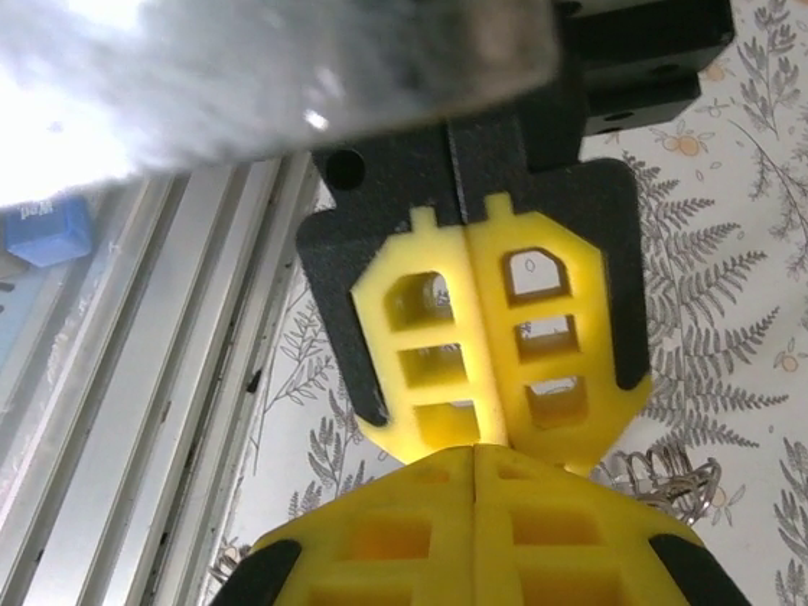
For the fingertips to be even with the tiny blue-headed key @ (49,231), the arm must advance 164 millimetres.
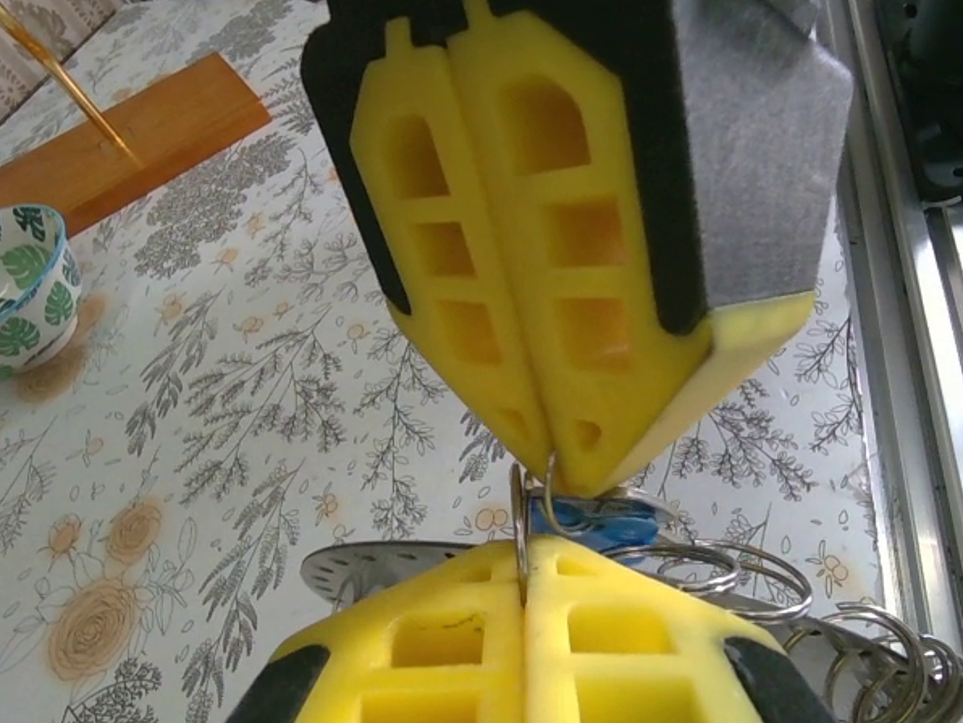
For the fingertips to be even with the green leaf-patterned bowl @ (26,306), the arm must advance 234 millimetres.
